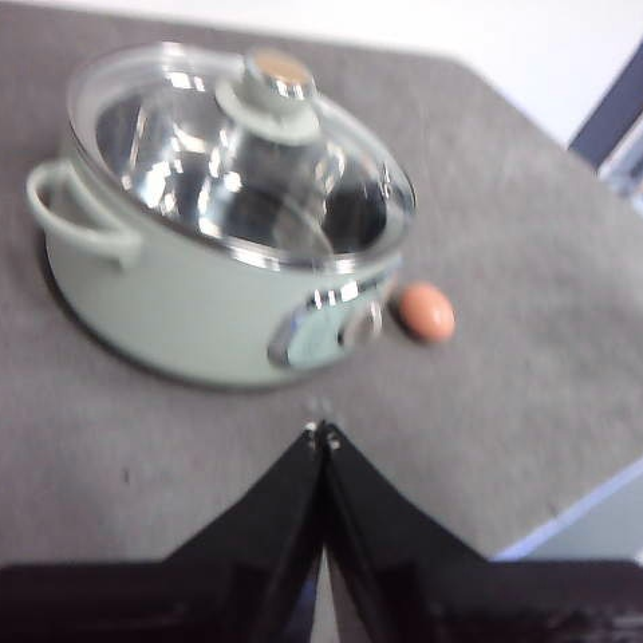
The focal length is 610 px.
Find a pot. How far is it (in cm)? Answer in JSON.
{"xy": [172, 288], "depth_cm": 34.9}
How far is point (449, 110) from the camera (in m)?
0.97
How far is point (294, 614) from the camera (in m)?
0.10
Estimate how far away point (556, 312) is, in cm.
67.5
